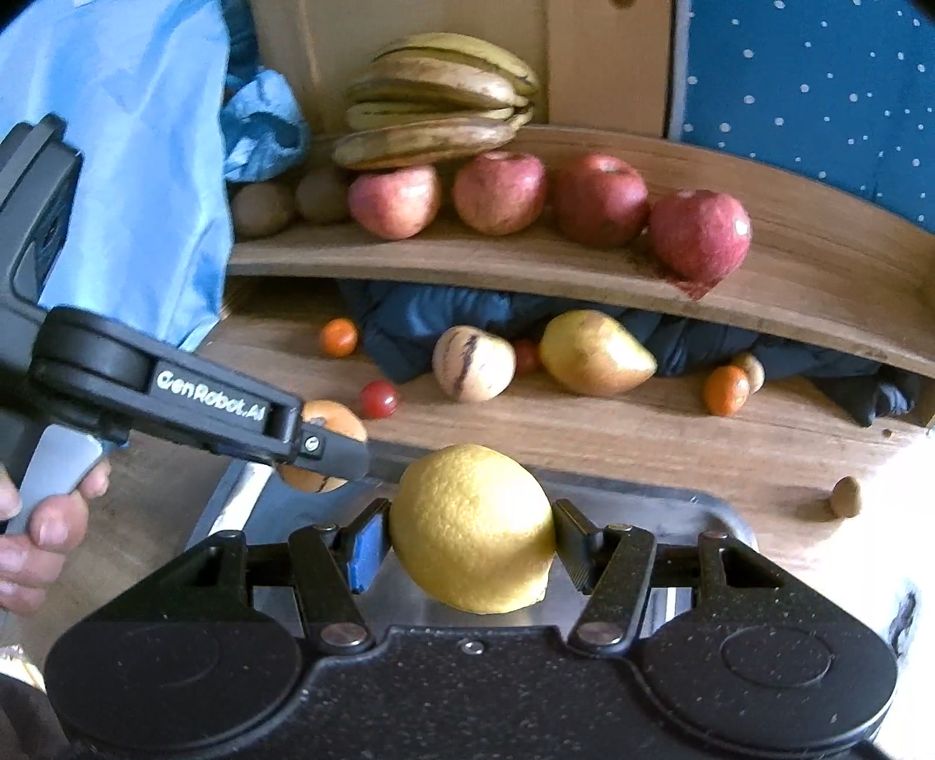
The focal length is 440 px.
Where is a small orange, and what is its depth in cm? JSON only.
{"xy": [729, 386], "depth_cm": 24.6}
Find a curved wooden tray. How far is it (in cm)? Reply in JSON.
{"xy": [833, 273], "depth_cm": 25.7}
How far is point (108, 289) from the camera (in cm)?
24.8
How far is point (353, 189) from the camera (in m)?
0.272
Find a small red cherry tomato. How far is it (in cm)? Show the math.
Pixel: (378, 397)
Edges: (360, 399), (398, 399)
Size in pixels = 398 − 360 = 38 px
True size ≈ 2.5 cm
Depth = focal length × true size / size in pixels = 440 × 2.5 / 38 = 28.9 cm
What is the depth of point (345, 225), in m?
0.324
